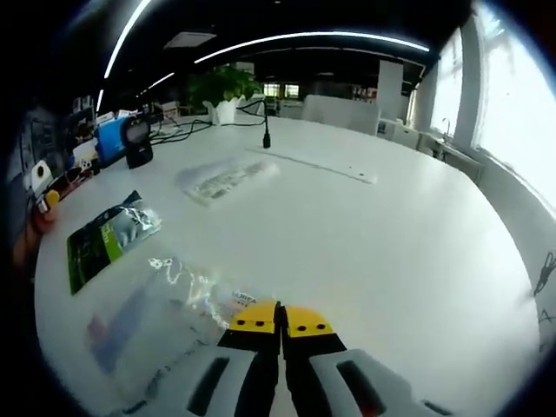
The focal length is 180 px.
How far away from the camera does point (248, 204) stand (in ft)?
0.736

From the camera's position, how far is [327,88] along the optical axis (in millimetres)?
4286

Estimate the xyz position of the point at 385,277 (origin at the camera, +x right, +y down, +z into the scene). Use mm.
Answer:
(87, 57, 144)

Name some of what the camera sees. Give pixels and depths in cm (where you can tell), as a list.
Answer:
- white table (391, 252): 17.0 cm
- green packet (109, 237)
- pale packet (228, 181): 27.2 cm
- clear packet (156, 304)

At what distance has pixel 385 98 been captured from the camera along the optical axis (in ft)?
11.974

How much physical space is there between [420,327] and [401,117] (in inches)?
232.27

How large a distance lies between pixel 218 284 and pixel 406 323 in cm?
15.5

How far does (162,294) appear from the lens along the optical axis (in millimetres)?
114

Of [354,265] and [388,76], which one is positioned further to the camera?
[388,76]

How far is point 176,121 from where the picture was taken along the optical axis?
3.411 ft

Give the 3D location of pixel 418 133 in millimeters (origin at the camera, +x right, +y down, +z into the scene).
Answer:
(1750, -1104, 1880)

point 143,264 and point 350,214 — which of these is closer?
point 143,264

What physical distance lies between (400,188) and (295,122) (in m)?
0.711

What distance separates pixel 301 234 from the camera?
0.611ft

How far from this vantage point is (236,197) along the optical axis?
0.237 meters

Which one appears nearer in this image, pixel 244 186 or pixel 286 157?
pixel 244 186

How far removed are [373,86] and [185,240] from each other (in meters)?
5.716

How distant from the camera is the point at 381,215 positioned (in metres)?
0.225
